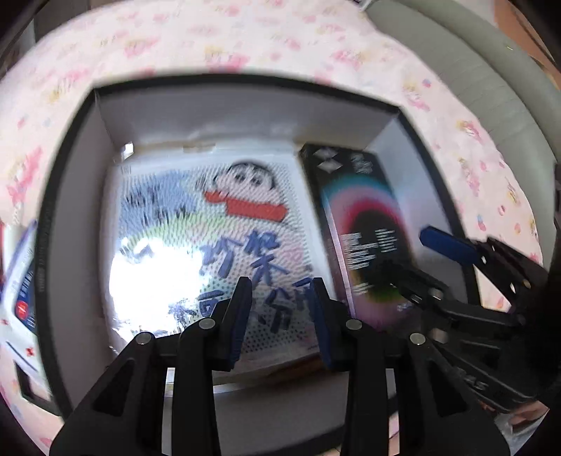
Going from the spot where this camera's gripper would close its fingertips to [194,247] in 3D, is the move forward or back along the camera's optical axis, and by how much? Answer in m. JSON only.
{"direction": "forward", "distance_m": 0.023}

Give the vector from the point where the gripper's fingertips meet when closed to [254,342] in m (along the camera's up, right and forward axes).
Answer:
(-0.047, -0.018, 0.009)

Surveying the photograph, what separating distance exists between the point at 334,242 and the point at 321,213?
0.089ft

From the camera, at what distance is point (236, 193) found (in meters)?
0.17

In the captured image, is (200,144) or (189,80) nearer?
(189,80)

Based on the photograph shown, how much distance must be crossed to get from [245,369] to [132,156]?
20.1 centimetres

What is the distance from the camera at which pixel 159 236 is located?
0.15 m

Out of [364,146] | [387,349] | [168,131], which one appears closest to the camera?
[387,349]

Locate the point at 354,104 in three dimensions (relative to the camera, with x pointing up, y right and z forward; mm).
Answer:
(117, 70, 169)

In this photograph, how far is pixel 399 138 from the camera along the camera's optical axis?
0.19m

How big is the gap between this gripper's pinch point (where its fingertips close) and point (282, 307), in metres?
0.03

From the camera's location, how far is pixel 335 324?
0.08 metres

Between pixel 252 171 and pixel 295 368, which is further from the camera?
pixel 252 171

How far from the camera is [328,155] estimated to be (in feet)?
0.66

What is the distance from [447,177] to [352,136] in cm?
21.8

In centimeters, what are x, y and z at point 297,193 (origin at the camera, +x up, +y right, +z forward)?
(3.1, 1.6, 18.6)

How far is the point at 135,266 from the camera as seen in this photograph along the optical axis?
13.5cm

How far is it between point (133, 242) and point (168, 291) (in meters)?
0.05

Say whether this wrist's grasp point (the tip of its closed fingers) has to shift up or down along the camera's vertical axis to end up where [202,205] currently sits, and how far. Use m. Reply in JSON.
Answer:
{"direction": "up", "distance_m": 0.054}

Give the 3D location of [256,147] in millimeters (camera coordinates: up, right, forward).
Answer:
(76, -21, 191)

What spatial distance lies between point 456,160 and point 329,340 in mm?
440

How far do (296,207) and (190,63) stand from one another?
1.028 feet

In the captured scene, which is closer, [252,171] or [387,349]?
[387,349]

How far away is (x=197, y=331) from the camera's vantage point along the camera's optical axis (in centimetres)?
7.3

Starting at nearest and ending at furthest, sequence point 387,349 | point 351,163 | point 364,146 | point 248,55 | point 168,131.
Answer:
point 387,349 < point 168,131 < point 351,163 < point 364,146 < point 248,55

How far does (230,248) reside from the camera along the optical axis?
161 mm

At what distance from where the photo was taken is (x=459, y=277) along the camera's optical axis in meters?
0.14
